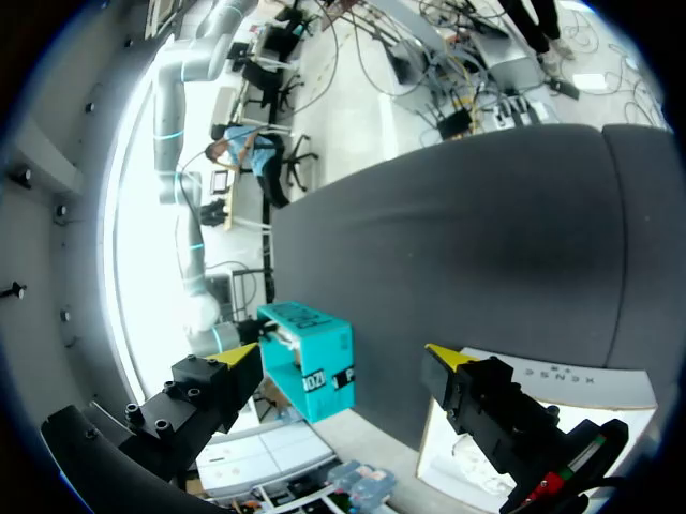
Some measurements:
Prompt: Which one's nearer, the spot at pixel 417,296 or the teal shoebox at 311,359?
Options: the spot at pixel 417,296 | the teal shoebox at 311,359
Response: the spot at pixel 417,296

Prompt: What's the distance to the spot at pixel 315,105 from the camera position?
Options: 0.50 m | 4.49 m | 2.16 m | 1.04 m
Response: 2.16 m

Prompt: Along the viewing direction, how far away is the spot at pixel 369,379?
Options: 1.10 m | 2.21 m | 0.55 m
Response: 0.55 m

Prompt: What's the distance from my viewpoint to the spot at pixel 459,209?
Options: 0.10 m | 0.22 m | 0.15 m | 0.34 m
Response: 0.34 m

